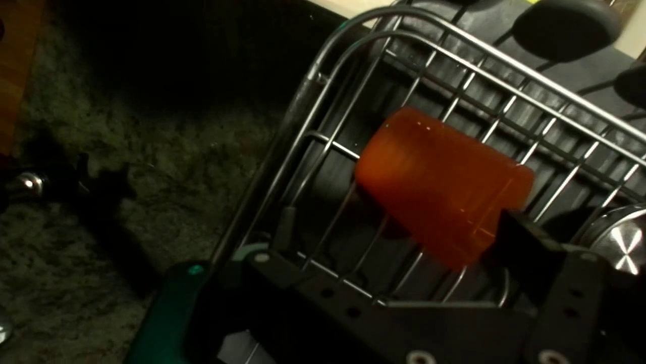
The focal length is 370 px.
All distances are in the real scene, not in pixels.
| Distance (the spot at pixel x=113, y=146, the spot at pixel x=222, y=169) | 114 mm |
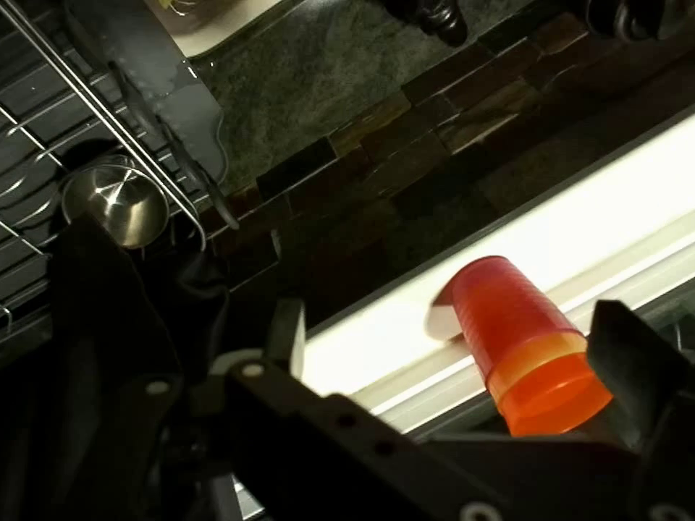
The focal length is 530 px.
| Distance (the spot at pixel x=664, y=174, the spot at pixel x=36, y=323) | 616 mm |
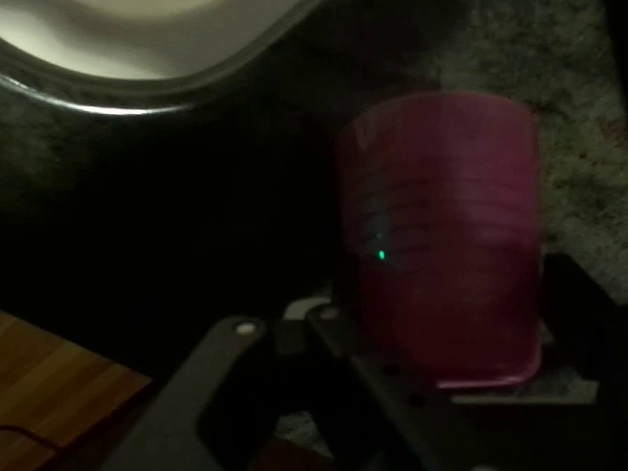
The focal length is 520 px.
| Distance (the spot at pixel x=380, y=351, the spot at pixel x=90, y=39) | 160 mm |
